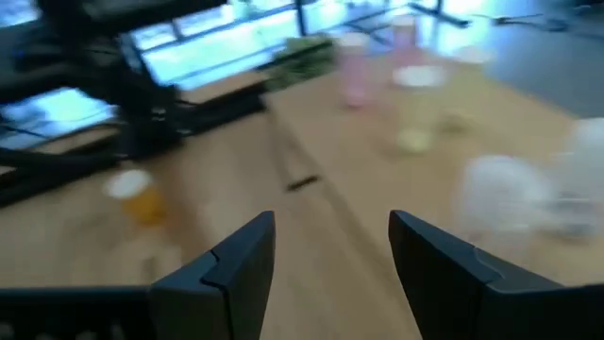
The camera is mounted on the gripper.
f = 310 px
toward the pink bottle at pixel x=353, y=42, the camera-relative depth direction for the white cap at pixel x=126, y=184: closer
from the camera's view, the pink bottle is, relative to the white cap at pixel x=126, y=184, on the right.
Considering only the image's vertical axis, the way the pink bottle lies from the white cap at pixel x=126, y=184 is up.
